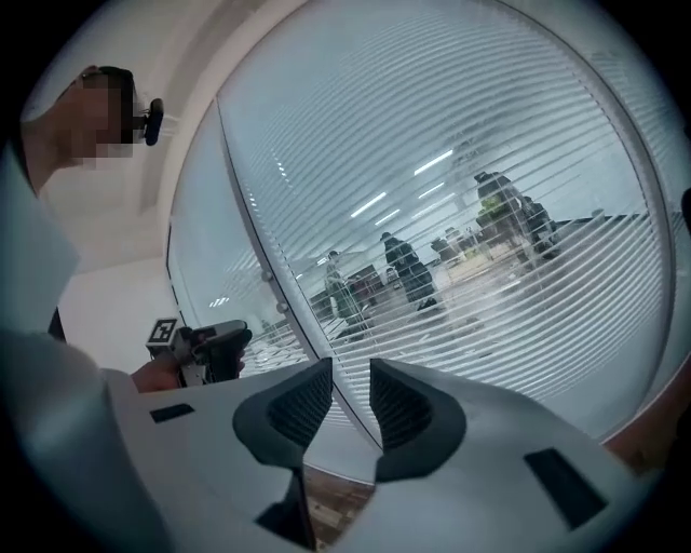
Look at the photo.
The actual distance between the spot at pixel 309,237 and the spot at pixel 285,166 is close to 7 inches.
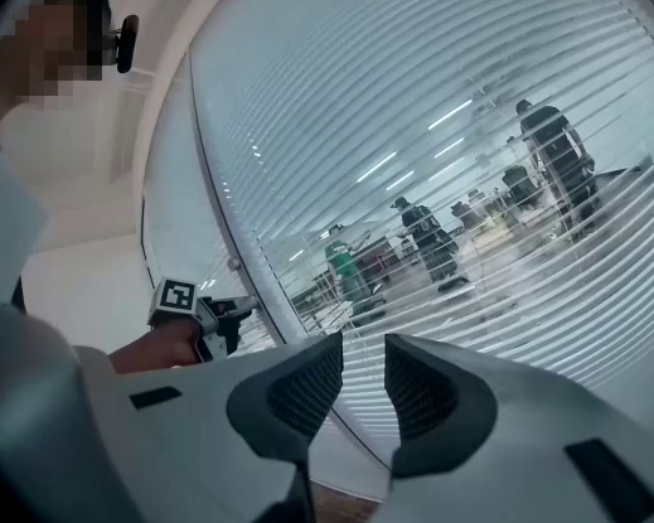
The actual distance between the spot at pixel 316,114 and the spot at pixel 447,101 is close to 7 inches.
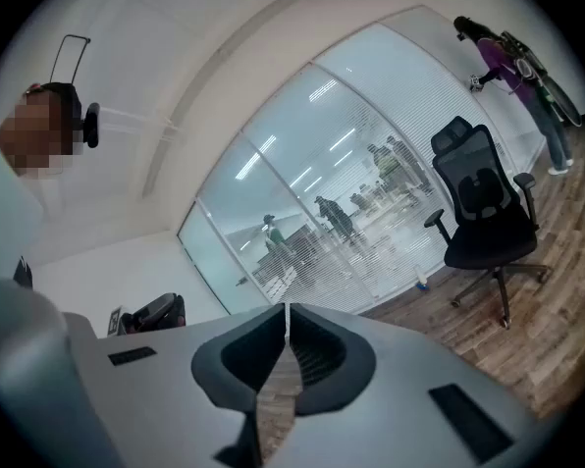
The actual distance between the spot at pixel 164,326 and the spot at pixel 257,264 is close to 49 inches.
